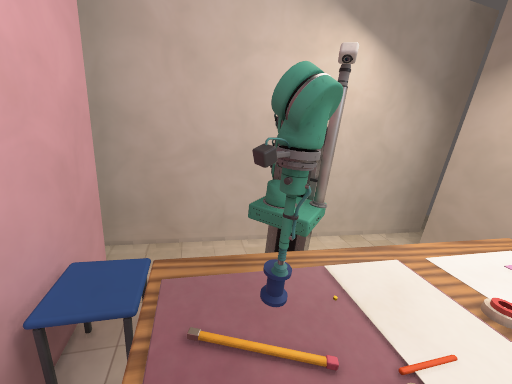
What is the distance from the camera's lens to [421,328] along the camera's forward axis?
2.009ft

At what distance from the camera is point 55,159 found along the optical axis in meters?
1.088

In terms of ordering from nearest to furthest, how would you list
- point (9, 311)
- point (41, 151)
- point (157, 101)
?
point (9, 311) < point (41, 151) < point (157, 101)

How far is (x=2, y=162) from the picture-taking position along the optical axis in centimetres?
78.3

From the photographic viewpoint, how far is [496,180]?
1999 millimetres

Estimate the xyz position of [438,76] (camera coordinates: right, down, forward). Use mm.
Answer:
(1931, -1222, 2410)

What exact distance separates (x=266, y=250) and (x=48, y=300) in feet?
3.489

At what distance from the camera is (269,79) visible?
6.515ft

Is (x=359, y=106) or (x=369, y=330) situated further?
(x=359, y=106)

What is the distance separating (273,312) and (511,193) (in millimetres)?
2471

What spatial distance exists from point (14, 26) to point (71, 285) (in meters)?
1.032

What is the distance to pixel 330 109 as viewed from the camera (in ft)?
1.102

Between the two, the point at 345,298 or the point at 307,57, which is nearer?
the point at 345,298

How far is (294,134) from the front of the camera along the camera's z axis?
33.3 cm

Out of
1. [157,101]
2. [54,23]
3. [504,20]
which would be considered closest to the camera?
[54,23]

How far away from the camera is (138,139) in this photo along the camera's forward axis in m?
1.874

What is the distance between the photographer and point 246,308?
62.5cm

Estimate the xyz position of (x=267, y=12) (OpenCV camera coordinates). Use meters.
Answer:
(0.092, -1.433, 1.819)

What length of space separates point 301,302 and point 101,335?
127.0 centimetres

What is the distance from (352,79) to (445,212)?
66.53 inches

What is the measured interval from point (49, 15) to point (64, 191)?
2.646 feet

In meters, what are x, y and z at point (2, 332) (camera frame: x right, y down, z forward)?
(-0.883, 0.490, 0.794)

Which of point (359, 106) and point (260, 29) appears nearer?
point (260, 29)
